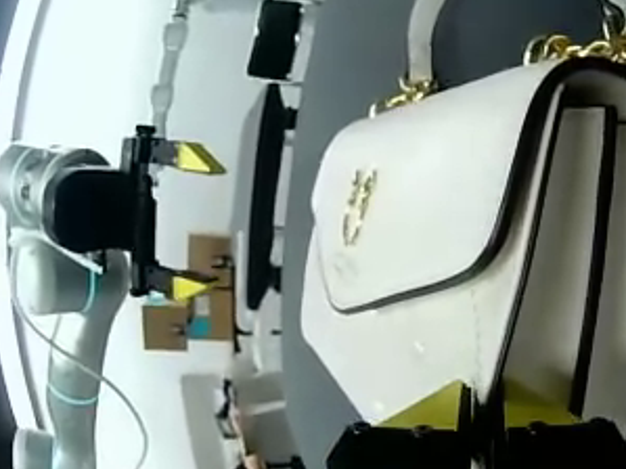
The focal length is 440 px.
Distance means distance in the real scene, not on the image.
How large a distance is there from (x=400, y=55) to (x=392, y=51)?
0.070 feet

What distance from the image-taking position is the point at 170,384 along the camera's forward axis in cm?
291.4

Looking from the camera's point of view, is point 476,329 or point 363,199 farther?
point 363,199

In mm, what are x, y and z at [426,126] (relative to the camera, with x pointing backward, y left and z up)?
(-131, -34, 34)

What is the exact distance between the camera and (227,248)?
2.618 m

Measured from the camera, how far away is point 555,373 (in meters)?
0.095

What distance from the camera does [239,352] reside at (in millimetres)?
2821

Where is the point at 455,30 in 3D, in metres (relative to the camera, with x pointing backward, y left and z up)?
(-0.227, -0.075, 0.118)

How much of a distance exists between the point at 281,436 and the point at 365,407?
2856mm

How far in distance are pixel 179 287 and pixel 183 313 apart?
229.8 cm

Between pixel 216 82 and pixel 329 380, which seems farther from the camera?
pixel 216 82

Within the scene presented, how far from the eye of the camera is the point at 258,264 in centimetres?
139.5

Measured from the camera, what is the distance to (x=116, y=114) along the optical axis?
8.351ft

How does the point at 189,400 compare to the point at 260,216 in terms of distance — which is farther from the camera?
the point at 189,400

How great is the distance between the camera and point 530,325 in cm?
9.8

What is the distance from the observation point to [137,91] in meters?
2.560

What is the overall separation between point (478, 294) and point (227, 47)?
2958 millimetres
